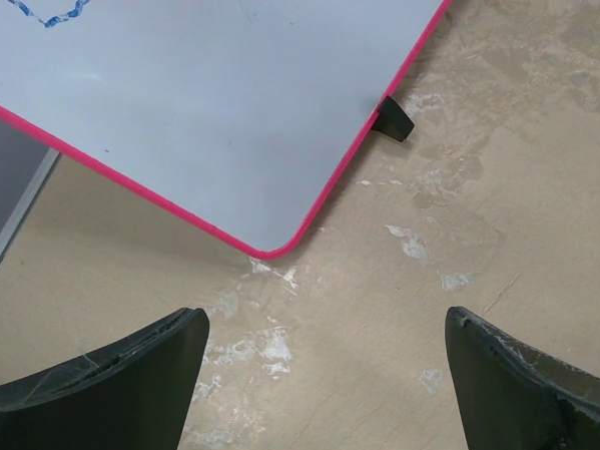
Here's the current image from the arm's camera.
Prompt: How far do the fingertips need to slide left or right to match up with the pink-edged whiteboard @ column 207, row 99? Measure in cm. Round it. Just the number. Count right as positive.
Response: -7

